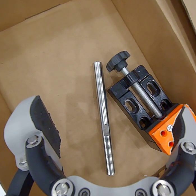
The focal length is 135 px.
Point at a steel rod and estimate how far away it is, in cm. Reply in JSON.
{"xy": [102, 104], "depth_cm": 17.9}
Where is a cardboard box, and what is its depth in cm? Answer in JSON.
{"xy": [35, 5], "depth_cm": 17.0}
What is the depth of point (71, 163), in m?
0.173
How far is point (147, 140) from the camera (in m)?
0.182
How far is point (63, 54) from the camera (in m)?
0.188
